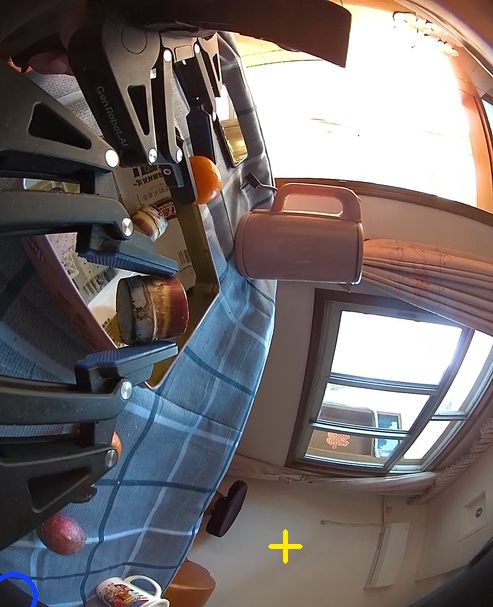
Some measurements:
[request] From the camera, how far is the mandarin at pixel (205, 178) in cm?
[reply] approx. 14.7 cm
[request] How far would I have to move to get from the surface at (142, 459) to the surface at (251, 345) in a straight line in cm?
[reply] approx. 27.9 cm
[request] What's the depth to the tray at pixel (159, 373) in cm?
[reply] approx. 20.2 cm
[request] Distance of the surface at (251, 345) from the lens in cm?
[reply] approx. 43.4 cm
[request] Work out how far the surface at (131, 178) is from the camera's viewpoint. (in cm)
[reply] approx. 17.8 cm
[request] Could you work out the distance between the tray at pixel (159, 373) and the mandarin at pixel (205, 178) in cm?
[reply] approx. 16.9 cm
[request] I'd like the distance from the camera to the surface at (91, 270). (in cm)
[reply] approx. 16.4 cm
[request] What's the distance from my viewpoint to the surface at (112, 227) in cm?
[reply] approx. 7.0 cm
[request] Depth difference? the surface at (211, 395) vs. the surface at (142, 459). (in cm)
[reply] approx. 11.3 cm
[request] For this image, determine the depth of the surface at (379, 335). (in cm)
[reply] approx. 115.1 cm
